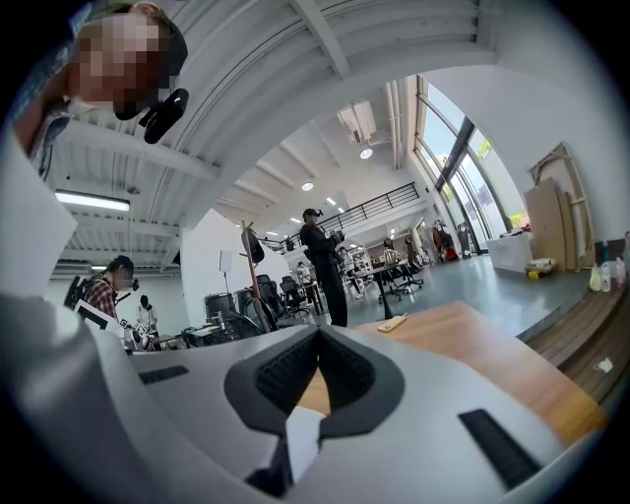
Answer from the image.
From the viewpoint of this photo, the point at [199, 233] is 2.80m away.
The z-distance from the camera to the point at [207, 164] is 1.53m.
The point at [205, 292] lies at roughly 2.56m from the camera.
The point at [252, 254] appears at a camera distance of 1.17m.
